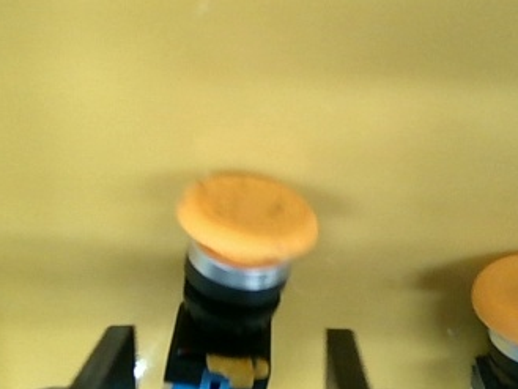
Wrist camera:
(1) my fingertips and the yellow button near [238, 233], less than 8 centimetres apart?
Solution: Yes
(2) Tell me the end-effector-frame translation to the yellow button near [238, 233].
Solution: 0.1 centimetres right, 3.4 centimetres up, 0.6 centimetres forward
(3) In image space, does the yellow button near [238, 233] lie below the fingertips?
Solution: No
